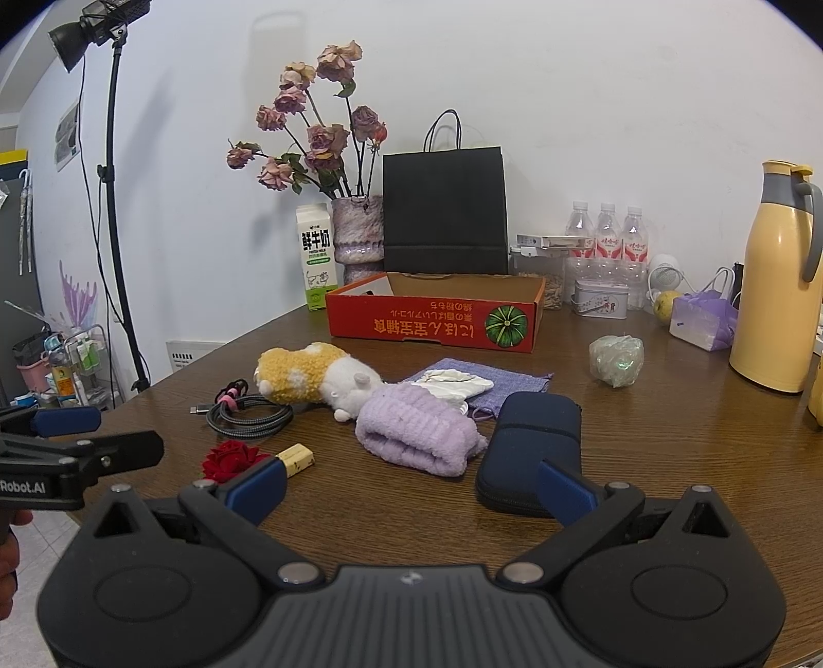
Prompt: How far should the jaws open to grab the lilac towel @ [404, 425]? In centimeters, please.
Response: About 5.9 centimeters

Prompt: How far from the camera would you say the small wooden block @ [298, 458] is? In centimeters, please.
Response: About 28.7 centimeters

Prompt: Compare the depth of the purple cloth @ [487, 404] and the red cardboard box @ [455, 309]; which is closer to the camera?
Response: The purple cloth

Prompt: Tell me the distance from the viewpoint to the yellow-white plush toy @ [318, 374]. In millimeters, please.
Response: About 364 millimeters

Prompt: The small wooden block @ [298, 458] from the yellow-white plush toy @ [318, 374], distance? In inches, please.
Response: About 4.0 inches

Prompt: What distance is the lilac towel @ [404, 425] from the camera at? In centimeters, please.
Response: About 27.5 centimeters

